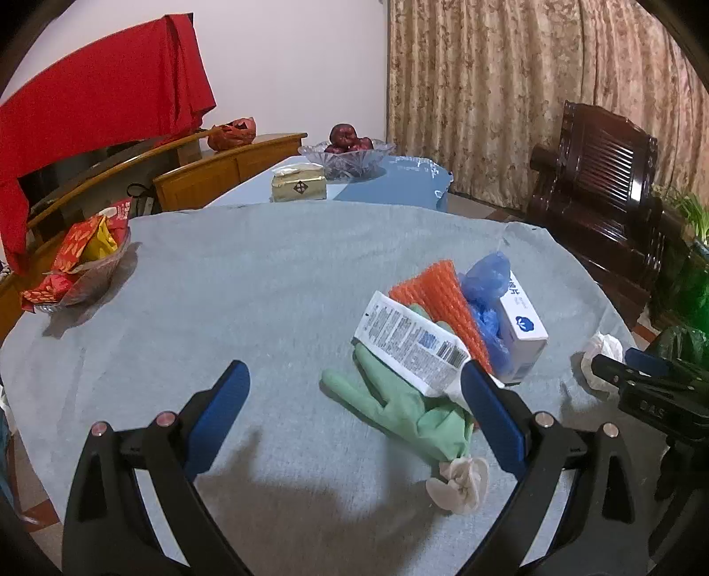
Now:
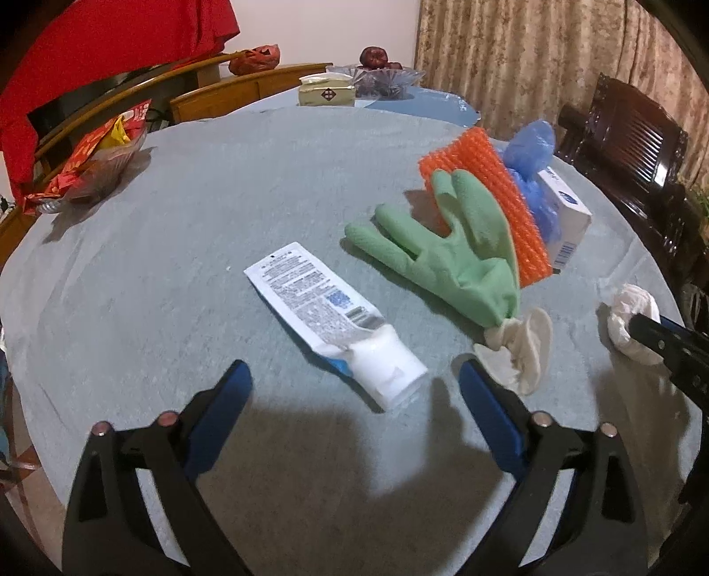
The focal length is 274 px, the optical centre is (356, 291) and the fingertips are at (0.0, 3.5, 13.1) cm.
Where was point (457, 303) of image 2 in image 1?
[417, 445]
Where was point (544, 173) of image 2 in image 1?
[504, 290]
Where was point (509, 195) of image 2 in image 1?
[469, 331]
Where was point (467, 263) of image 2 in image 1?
[427, 410]
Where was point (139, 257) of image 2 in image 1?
[144, 388]
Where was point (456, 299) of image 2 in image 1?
[416, 442]
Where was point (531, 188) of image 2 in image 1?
[487, 321]
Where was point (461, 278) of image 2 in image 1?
[421, 421]
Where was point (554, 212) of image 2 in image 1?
[506, 350]
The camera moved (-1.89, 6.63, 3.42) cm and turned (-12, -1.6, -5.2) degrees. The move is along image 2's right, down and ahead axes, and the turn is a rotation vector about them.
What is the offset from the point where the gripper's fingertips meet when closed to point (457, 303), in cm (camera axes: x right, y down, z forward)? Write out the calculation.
Match in image 1: (417, 445)
Lens distortion: too large to triangulate
Estimated depth ≈ 14.7 cm
Right of the camera ≈ 5.8 cm
Down from the camera ≈ 0.7 cm
From the fingertips = (right, down, depth) − fingertips = (5.8, 0.7, 14.7) − (0.0, 3.5, 13.1) = (5.8, -2.8, 1.6) cm
Would the fingertips close on that exact spot? no
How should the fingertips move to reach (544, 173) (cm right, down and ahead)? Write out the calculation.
Match in image 1: (504, 290)
Lens distortion: too large to triangulate
Estimated depth ≈ 17.6 cm
Right of the camera ≈ 16.1 cm
Down from the camera ≈ -10.1 cm
From the fingertips = (right, down, depth) − fingertips = (16.1, -10.1, 17.6) − (0.0, 3.5, 13.1) = (16.1, -13.6, 4.5) cm
Would the fingertips close on that exact spot? no
